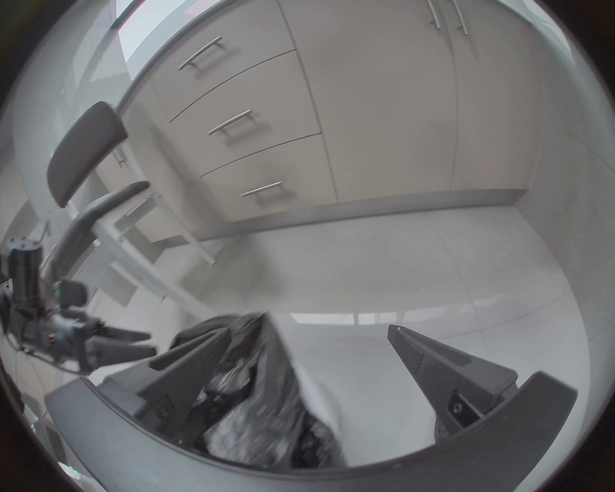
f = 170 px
**Question:** farther from camera: the surface at (265, 110) than the surface at (199, 221)?
**Answer:** no

**Question:** Estimate the camera's range to the surface at (317, 199).
**Answer:** roughly 53.6 cm

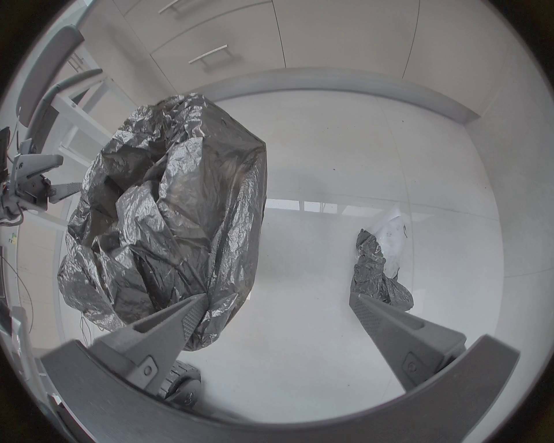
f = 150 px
**Question:** farther from camera: the surface at (200, 141) than the surface at (181, 97)?
**Answer:** no

**Question:** Estimate the camera's range to the surface at (153, 220).
**Answer:** roughly 6.4 cm

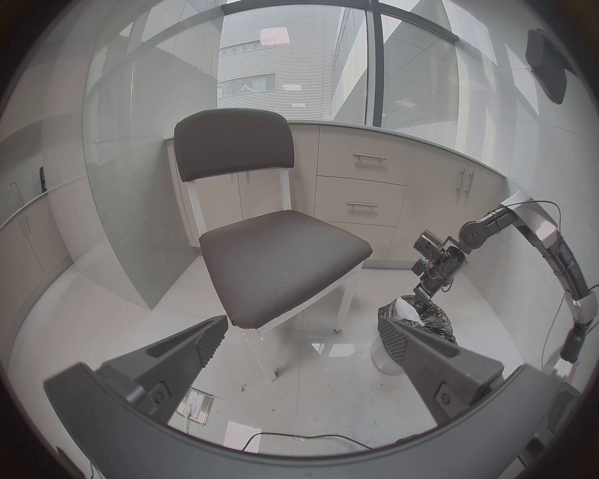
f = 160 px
**Question:** farther from camera: the surface at (304, 124) than the surface at (260, 104)?
**Answer:** no

**Question:** Estimate the camera's range to the surface at (236, 321).
**Answer:** roughly 21.2 cm

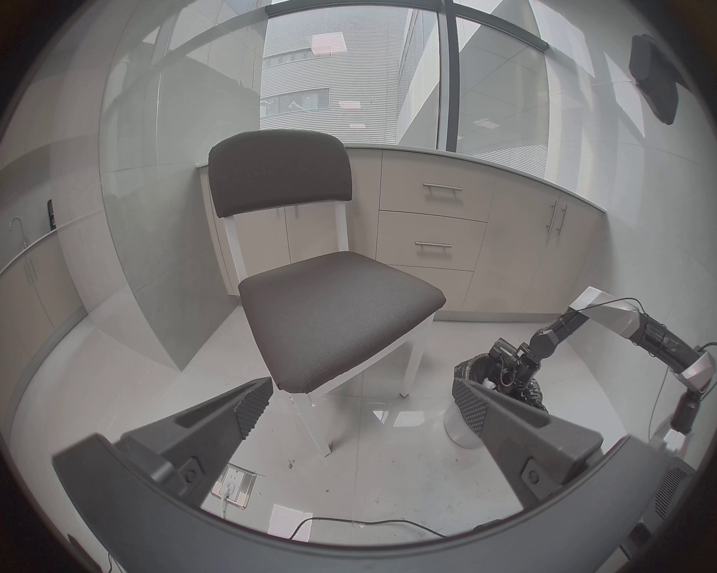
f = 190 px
**Question:** farther from camera: the surface at (312, 226) than the surface at (387, 114)?
**Answer:** no

**Question:** Estimate the camera's range to the surface at (518, 330).
**Answer:** roughly 91.7 cm

